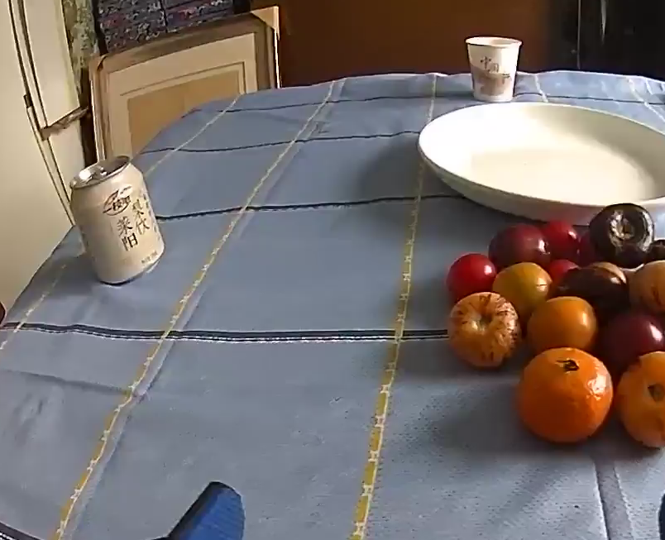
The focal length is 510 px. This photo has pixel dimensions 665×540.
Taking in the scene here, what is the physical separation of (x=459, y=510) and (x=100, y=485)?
185 mm

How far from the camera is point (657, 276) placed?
222mm

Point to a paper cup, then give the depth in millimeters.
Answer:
(493, 66), 611 millimeters

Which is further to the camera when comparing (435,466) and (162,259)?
(162,259)

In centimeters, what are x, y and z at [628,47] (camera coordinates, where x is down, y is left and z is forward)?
(-66.4, -77.3, 115.8)

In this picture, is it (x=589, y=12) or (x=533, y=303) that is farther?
(x=589, y=12)

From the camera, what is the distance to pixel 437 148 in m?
0.453

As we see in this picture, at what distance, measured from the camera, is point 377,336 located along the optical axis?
0.959 feet

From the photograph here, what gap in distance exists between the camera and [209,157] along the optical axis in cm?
59.4

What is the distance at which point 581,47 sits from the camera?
120.3 cm

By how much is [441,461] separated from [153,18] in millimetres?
1734

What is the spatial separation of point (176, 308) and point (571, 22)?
54.41 inches

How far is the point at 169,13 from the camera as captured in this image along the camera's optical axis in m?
1.488

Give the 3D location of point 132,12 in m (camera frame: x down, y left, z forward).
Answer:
(-0.884, 0.724, 1.495)

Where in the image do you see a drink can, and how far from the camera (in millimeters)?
(117, 223), 372 millimeters

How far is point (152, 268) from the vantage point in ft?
1.334

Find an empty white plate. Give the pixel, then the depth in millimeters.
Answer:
(562, 160), 452 millimeters

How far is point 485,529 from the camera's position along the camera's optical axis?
0.174 meters

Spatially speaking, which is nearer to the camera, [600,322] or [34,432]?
[600,322]

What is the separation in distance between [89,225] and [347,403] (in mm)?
252
